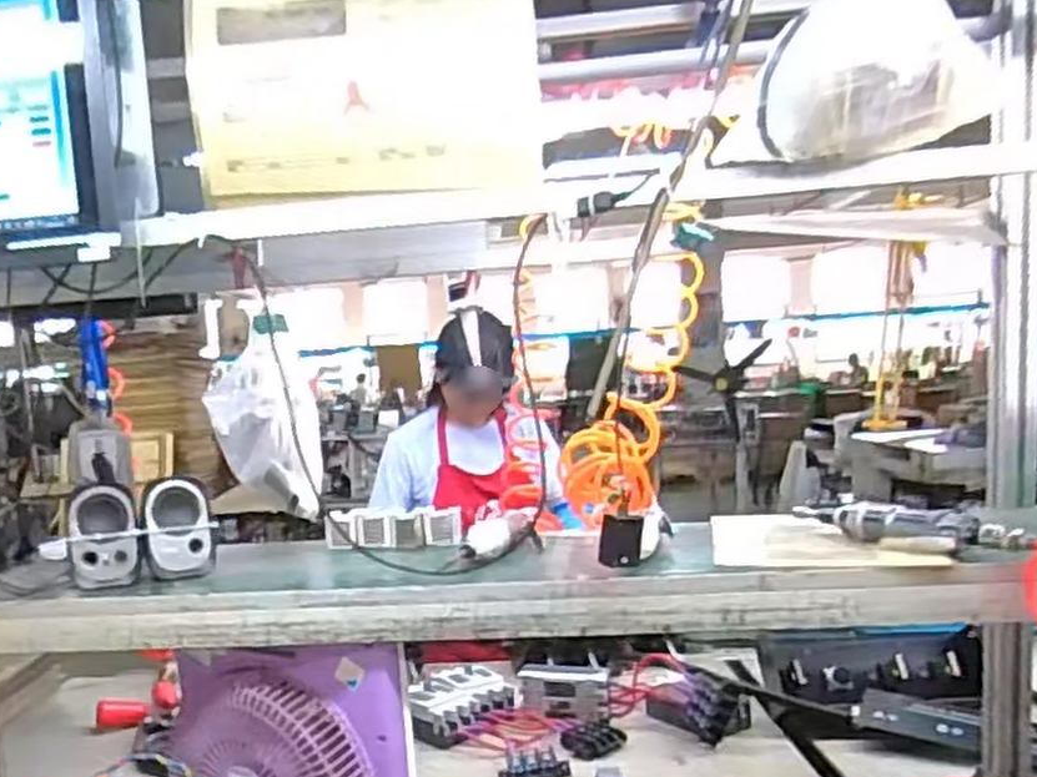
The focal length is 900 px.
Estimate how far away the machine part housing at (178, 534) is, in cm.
105.4
